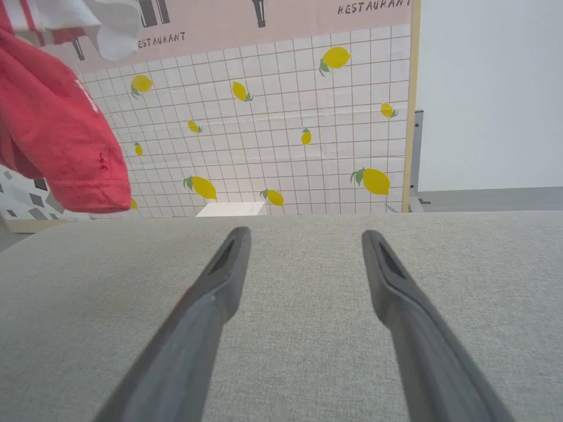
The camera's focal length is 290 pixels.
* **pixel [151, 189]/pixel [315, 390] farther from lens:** pixel [151, 189]
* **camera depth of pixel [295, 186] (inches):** 38.2
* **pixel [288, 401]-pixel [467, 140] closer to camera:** pixel [288, 401]
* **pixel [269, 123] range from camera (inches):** 35.0
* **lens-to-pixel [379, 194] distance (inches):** 35.9
